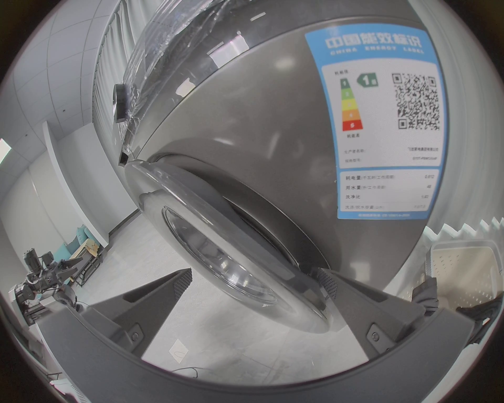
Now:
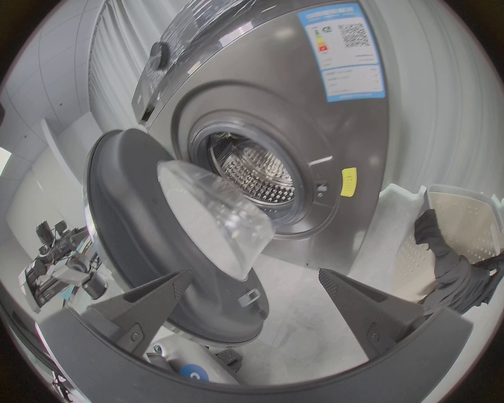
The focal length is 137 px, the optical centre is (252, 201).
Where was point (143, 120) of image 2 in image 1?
[122, 163]
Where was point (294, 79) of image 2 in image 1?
[287, 176]
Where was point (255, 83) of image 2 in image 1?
[227, 168]
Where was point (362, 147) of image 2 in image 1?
[371, 266]
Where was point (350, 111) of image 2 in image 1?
[369, 233]
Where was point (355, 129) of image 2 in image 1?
[367, 250]
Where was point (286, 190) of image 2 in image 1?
hidden
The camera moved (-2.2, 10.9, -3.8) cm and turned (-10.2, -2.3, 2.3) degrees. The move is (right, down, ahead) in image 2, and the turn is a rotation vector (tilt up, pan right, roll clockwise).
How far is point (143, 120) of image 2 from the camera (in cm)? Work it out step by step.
Same point in image 1: (122, 163)
Lens distortion: too large to triangulate
Estimated depth ≈ 31.7 cm
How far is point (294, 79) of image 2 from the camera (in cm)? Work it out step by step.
Same point in image 1: (287, 176)
Lens distortion: too large to triangulate
Estimated depth ≈ 12.2 cm
